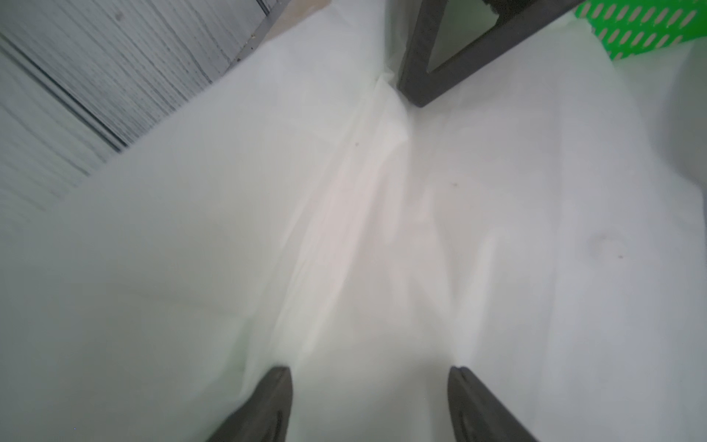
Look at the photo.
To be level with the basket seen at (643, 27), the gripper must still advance 14.6 cm.
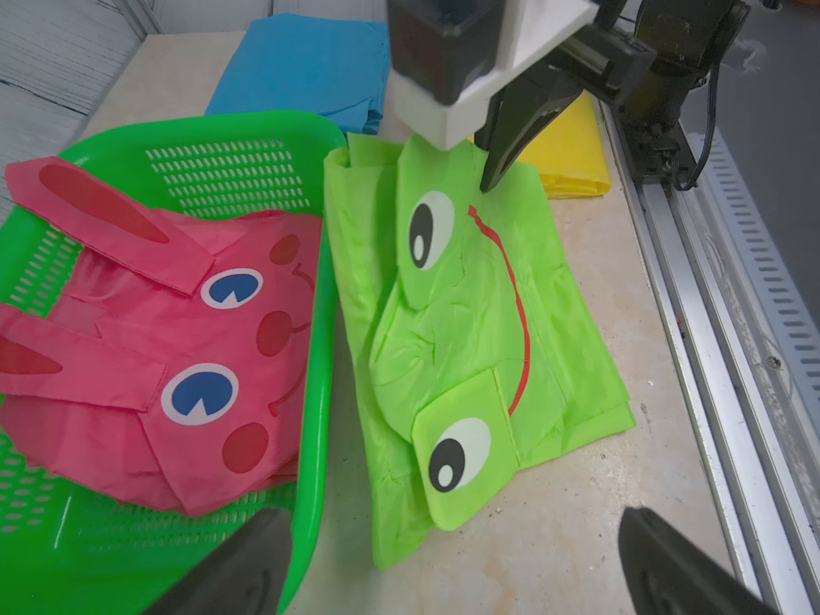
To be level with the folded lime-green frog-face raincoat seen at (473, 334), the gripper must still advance 12.8 cm.
